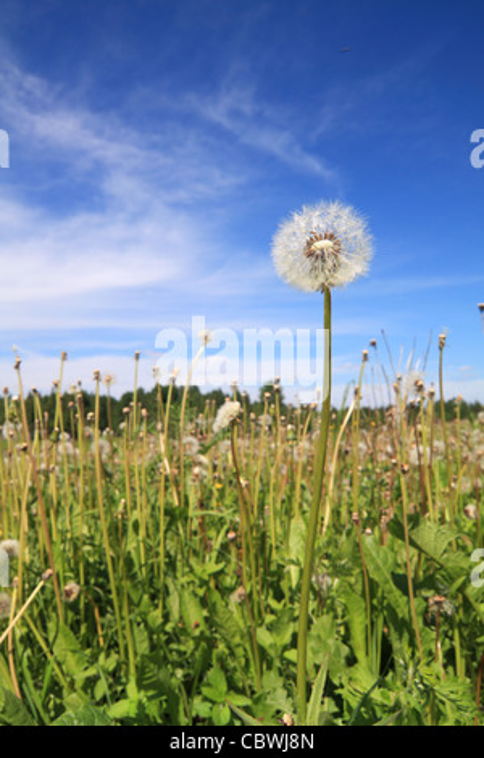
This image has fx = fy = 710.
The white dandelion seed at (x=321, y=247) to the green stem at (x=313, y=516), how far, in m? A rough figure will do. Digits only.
0.13
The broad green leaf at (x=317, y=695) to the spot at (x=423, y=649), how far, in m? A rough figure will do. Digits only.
0.19
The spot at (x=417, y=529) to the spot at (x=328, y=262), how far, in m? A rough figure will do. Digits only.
0.25
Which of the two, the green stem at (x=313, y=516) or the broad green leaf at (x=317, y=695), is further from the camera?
broad green leaf
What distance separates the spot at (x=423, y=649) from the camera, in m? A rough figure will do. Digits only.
0.53
